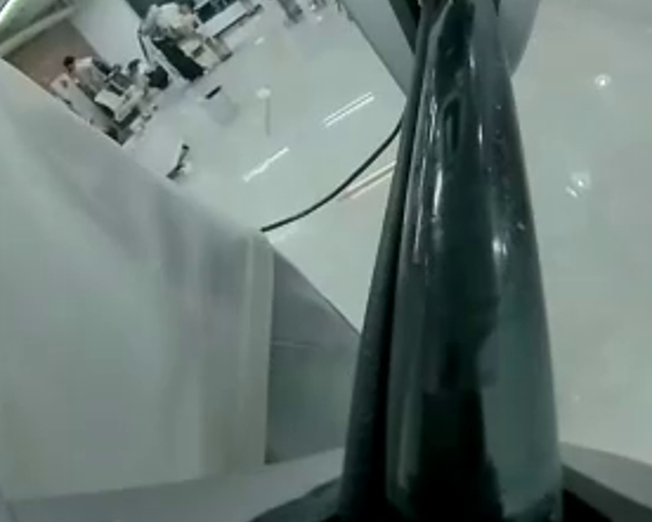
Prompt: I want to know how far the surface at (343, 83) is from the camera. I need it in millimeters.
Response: It's roughly 2395 millimeters from the lens.

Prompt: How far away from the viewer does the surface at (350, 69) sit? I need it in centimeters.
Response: Approximately 248.4 centimeters.

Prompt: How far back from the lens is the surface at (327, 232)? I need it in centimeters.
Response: 161.0 centimeters from the camera.

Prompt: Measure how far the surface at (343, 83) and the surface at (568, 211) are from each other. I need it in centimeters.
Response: Around 190.6 centimeters, point to point.

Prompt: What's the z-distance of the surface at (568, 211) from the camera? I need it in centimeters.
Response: The camera is 97.3 centimeters from the surface at (568, 211).

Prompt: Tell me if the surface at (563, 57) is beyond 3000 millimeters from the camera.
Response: Nope.

